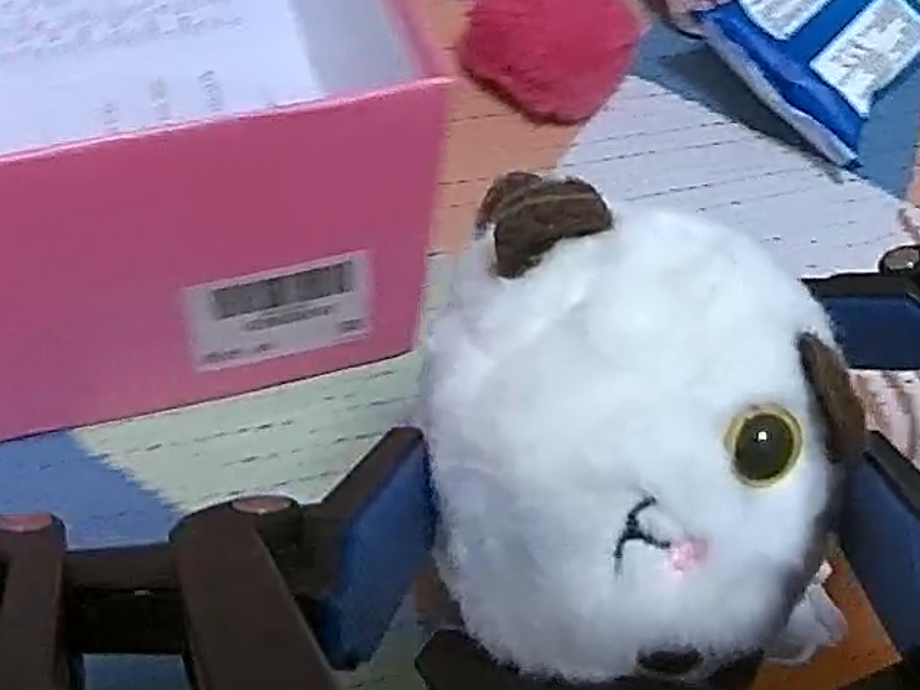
Looking at this photo, what's the depth of the white plush toy @ (x=642, y=421) in mm? Reply in plain English.
134 mm from the camera.
What's the minimum gripper opening that fits around the white plush toy @ (x=642, y=421) in mm? Reply in plain English.
Approximately 58 mm.
